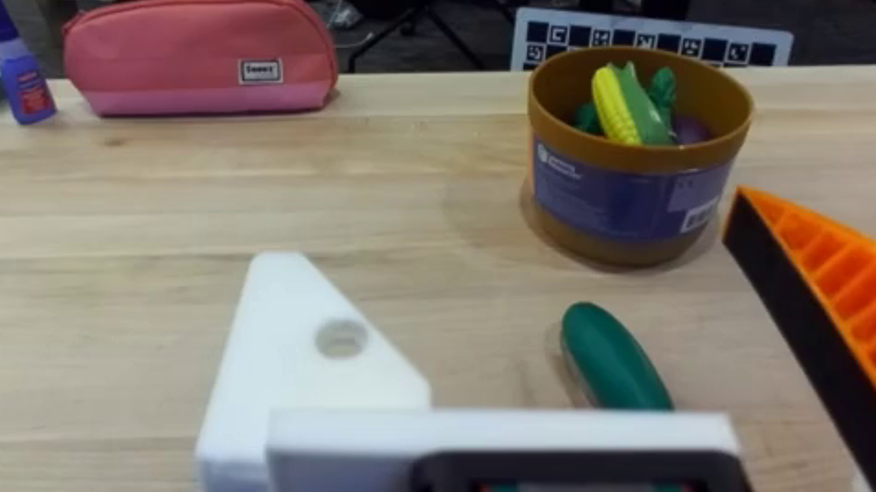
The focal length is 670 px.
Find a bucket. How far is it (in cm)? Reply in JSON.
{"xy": [625, 197], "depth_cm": 39.3}
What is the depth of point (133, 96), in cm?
59.9
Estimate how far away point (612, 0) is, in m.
2.61
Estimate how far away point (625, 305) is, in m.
0.41
